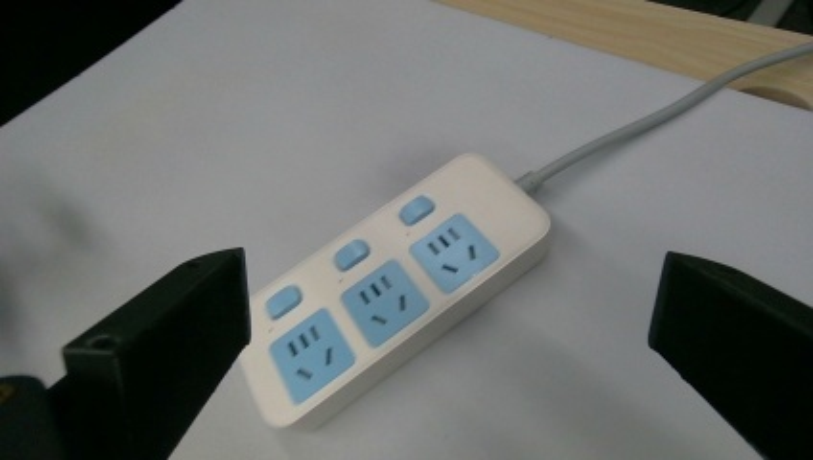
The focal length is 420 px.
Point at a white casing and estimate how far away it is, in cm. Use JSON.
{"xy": [470, 188], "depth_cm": 22.5}
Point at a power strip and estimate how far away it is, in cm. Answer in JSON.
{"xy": [388, 286], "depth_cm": 20.5}
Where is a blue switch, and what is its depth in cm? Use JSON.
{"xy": [418, 207], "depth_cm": 22.5}
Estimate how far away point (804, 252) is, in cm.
19.7
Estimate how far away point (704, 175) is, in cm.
22.7
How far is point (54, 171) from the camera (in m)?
0.365
